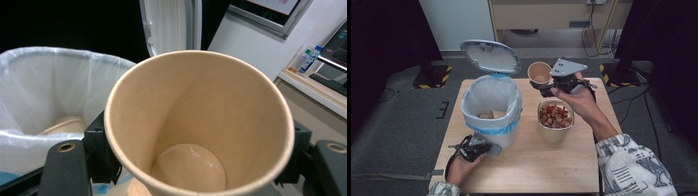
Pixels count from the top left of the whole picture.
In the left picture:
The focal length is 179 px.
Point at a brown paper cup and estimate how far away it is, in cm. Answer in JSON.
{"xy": [200, 122], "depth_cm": 14.0}
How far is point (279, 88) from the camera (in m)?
1.332
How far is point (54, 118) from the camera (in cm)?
32.7
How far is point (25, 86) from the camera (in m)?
0.254
